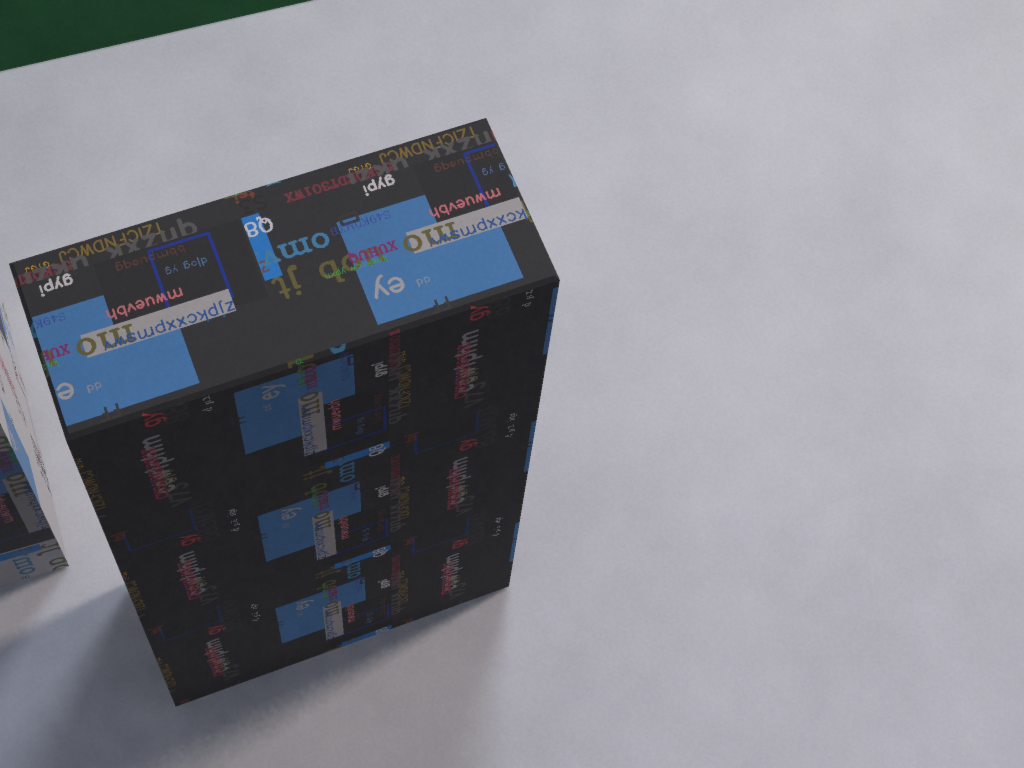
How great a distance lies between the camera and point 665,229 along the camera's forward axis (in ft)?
1.691

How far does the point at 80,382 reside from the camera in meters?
0.306

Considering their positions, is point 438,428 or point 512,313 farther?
point 438,428

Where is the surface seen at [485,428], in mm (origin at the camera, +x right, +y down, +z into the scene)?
(-5, 9, 368)

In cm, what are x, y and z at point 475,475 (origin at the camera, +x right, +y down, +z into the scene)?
(-0.8, 1.9, 38.9)

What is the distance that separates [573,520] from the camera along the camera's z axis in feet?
1.567

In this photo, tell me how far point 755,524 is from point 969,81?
0.156 metres

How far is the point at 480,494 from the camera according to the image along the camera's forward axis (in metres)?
0.400

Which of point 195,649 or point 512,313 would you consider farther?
point 195,649

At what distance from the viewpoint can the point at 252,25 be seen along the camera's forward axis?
0.536m

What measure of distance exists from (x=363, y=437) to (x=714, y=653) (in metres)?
0.152

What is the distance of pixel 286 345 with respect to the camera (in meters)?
0.311

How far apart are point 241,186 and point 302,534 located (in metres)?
0.161

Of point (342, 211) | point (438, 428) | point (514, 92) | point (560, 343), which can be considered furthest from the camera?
point (514, 92)

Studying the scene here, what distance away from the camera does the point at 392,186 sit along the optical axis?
32.5cm

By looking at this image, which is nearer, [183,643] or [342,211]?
[342,211]

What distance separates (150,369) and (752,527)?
0.703 feet

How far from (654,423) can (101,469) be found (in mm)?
204

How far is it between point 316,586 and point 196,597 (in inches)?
1.27

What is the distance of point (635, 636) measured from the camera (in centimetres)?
46.6

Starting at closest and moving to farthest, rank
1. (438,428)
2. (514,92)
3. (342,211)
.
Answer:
(342,211) → (438,428) → (514,92)

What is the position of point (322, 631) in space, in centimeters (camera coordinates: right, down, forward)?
(-4.5, 5.9, 44.3)

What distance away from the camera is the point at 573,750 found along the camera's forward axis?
1.485ft
